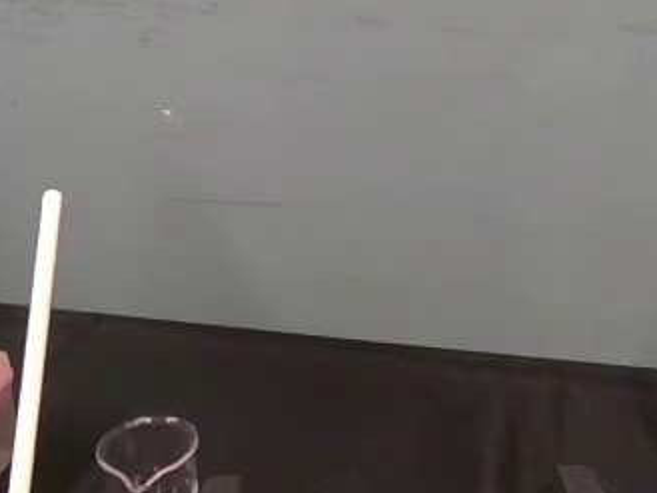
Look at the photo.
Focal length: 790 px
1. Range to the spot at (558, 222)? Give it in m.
Somewhere near 0.711 m.
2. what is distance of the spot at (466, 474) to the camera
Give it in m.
Approximately 0.372 m.
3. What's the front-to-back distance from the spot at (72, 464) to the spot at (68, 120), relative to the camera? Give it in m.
Estimated 0.385 m.
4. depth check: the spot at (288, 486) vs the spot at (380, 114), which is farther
The spot at (380, 114), by depth.
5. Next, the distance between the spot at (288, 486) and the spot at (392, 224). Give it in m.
It's about 0.407 m.
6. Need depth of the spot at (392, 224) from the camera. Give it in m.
Roughly 0.742 m.
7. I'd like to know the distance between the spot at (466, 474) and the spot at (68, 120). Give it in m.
Estimated: 0.553 m.
